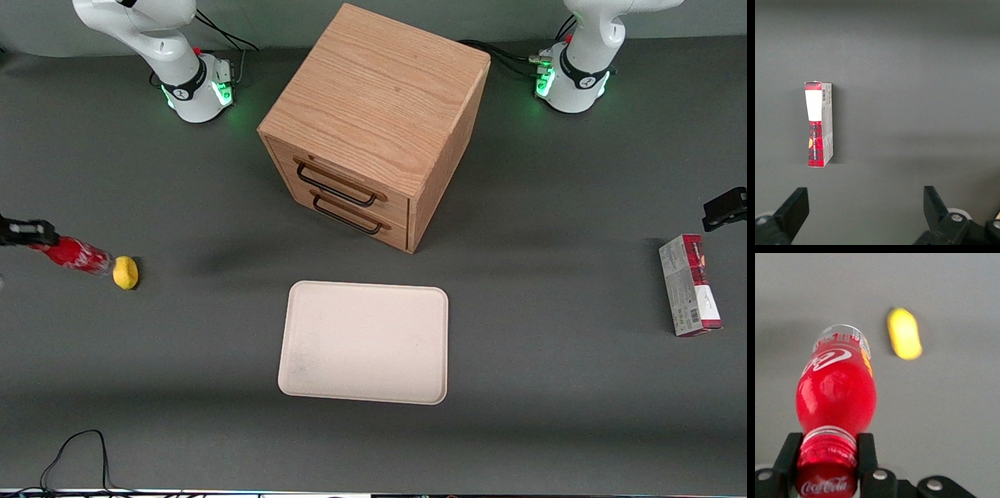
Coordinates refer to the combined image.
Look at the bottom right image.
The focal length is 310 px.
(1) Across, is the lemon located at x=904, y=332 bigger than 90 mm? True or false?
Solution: false
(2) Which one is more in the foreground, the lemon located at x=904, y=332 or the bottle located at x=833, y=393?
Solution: That would be the bottle.
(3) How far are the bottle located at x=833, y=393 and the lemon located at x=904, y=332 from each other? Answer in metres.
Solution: They're about 0.35 m apart.
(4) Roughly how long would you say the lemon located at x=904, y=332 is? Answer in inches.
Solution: That's around 3 in.
